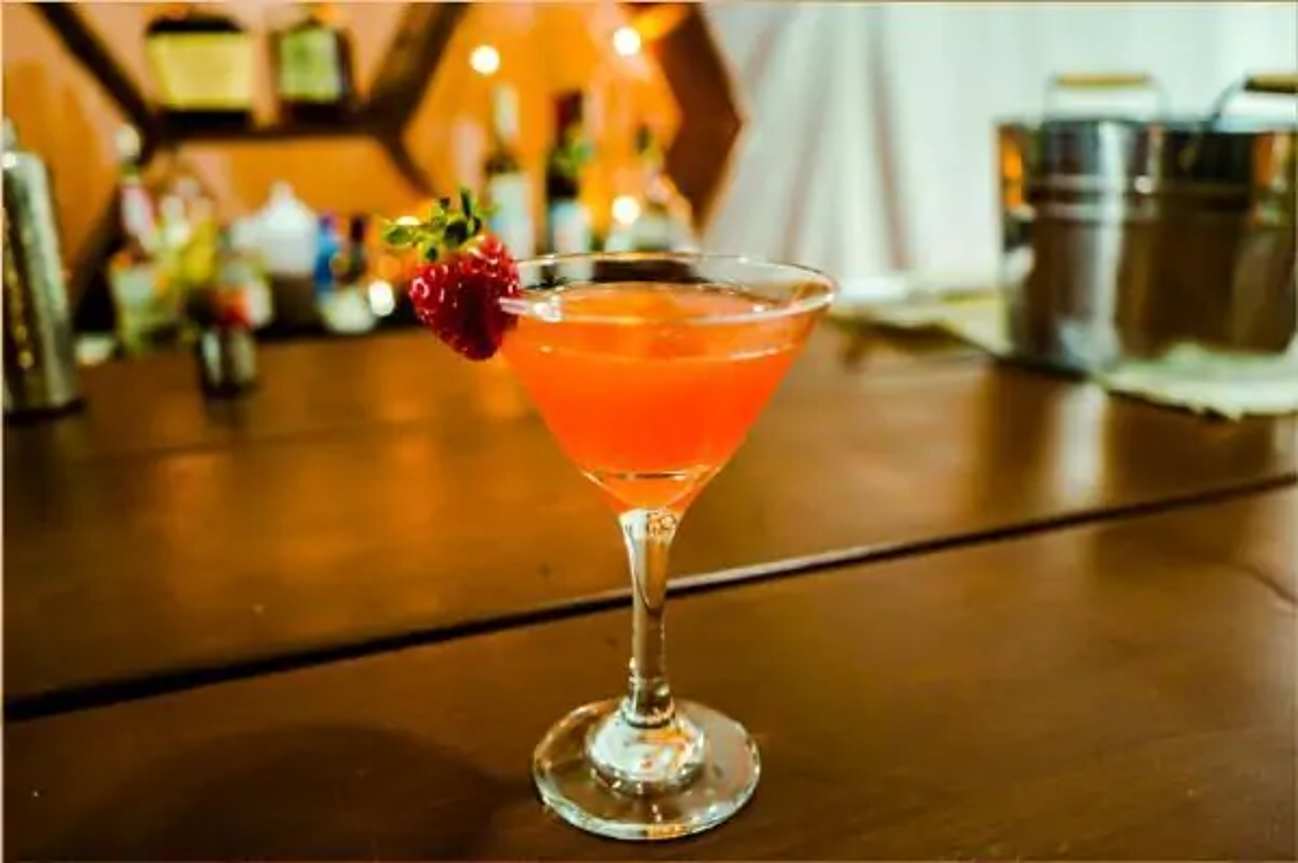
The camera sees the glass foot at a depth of 65.7 cm.
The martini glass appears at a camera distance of 65.3 cm.
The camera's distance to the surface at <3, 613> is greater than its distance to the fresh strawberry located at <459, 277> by 13.3 cm.
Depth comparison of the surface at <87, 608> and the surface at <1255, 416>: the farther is the surface at <1255, 416>.
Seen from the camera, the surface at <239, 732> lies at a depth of 67.8 cm.
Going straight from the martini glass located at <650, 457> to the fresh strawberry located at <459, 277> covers 8.6 cm.
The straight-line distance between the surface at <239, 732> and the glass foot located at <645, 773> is 14.0 cm.
